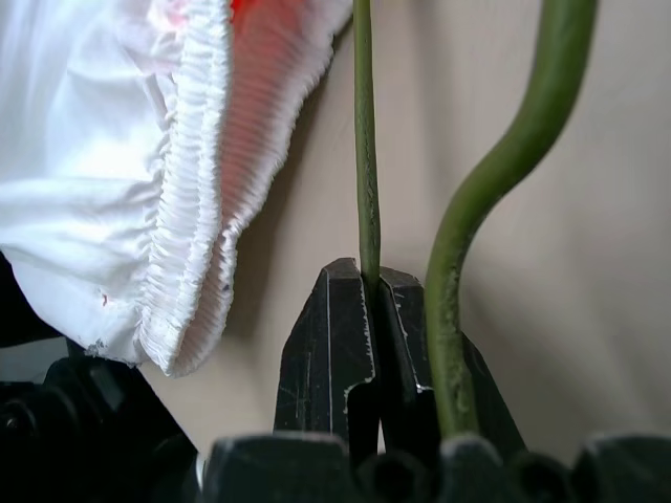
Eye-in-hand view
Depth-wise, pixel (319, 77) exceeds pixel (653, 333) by 0.032 m.
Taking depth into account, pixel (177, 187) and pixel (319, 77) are 0.052 m apart.
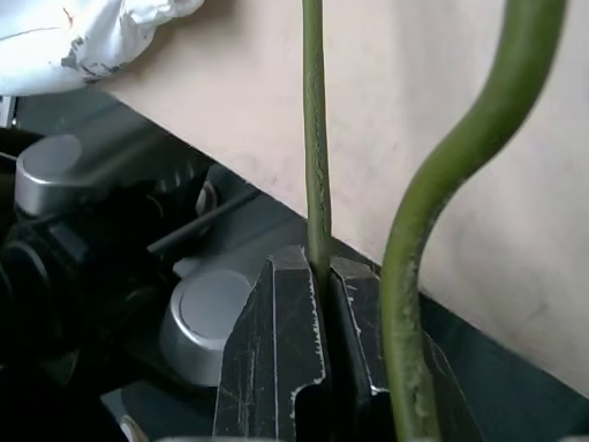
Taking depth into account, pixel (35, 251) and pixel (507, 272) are 0.281 m apart.
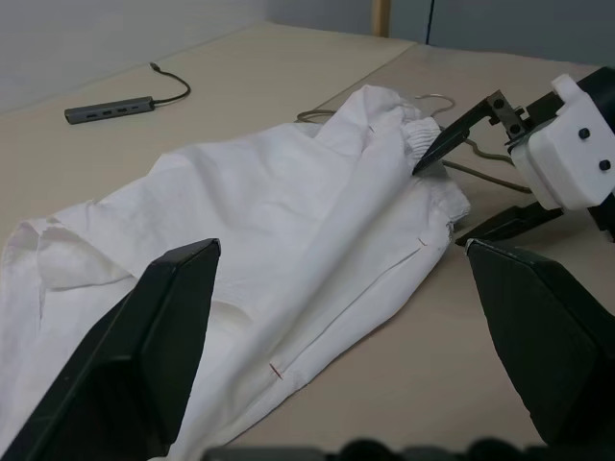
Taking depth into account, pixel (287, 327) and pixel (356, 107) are 0.257 m apart.
